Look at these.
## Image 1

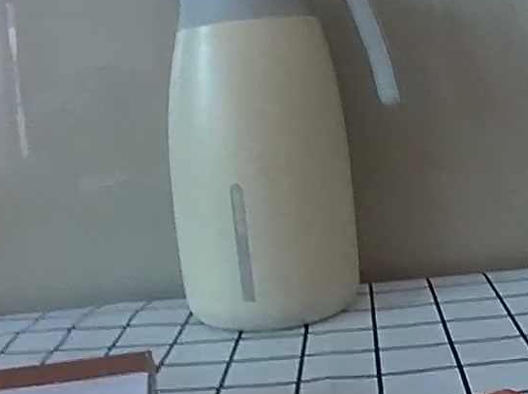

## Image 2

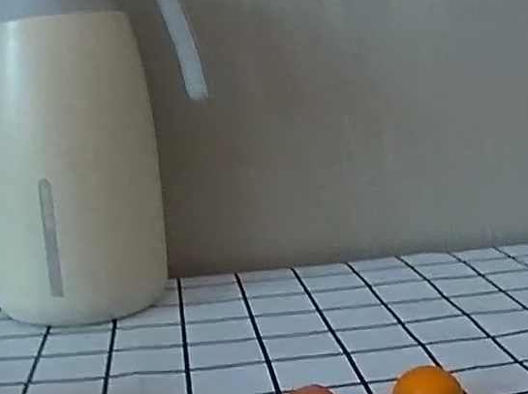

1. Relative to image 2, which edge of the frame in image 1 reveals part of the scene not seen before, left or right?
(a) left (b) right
a
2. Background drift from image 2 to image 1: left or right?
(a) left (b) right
b
